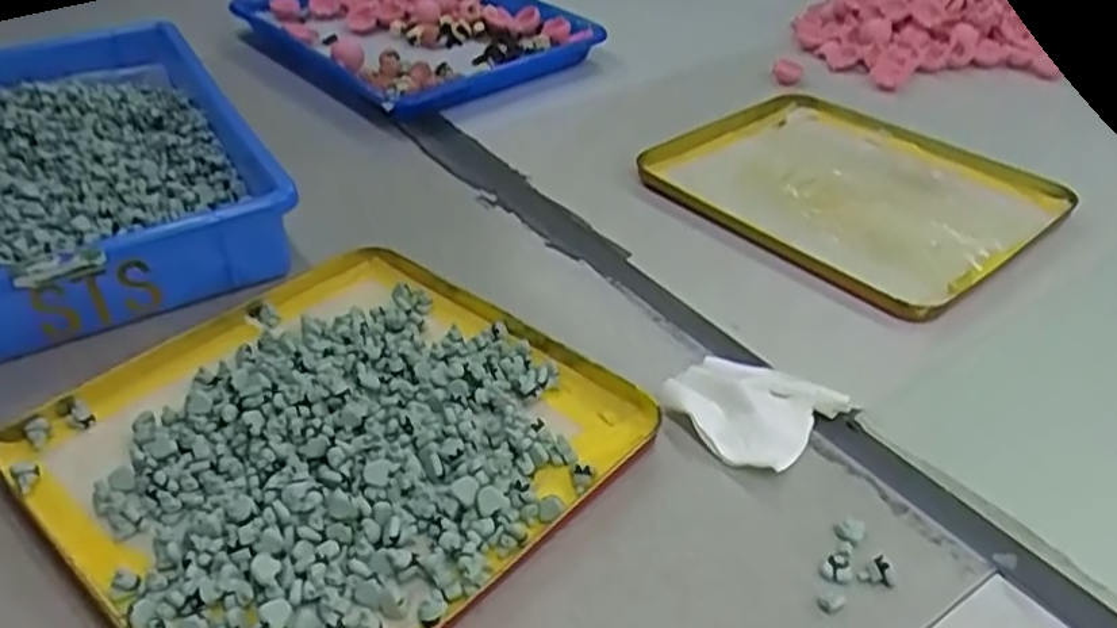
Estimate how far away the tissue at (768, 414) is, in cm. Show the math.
Edges: (670, 377), (831, 418)
Actual size ≈ 8.5 cm
Size in the image = √((831 − 670)² + (418 − 377)²) = 166 px
Focal length ≈ 860 px
Depth = focal length × actual size ÷ size in the image = 860 × 8.5 ÷ 166 = 44.0 cm
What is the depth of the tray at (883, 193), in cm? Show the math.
Edges: (638, 155), (1077, 201)
Actual size ≈ 31.0 cm
Size in the image = √((1077 − 638)² + (201 − 155)²) = 441 px
Depth = focal length × actual size ÷ size in the image = 860 × 31.0 ÷ 441 = 60.5 cm
